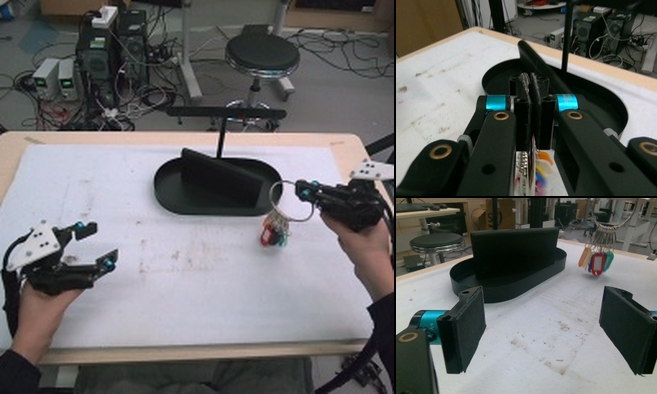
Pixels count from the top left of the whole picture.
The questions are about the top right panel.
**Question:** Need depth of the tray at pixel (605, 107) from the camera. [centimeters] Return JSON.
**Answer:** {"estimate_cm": 33.7}

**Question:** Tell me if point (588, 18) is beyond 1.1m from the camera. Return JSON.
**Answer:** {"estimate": true}

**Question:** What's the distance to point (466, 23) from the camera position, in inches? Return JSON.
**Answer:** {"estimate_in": 77.0}

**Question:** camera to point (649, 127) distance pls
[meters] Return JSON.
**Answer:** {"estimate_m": 0.301}

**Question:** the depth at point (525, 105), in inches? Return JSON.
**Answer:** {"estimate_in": 3.3}

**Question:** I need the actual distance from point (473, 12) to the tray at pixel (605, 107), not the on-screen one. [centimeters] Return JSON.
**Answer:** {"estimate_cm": 122.3}

